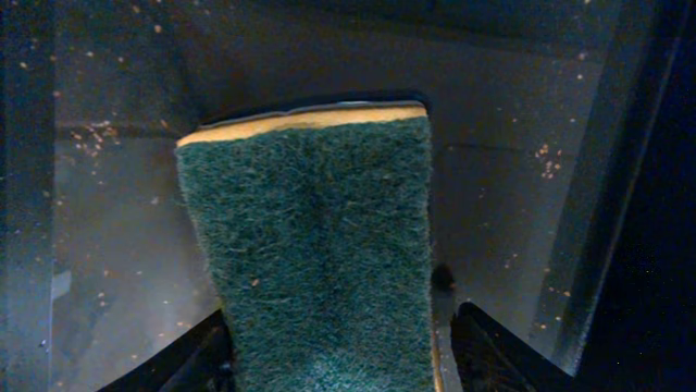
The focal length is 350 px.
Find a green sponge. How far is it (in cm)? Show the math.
Location: (306, 197)
Edge pixels: (209, 264), (428, 253)
Span in the image = √((428 - 209)² + (264 - 253)²) = 219 px
Real span ≈ 4.7 cm
Distance = focal length · real span / span in the image = 350 · 4.7 / 219 = 7.5 cm
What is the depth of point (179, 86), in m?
0.092
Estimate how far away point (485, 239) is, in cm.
10.5
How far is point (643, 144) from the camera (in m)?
0.099
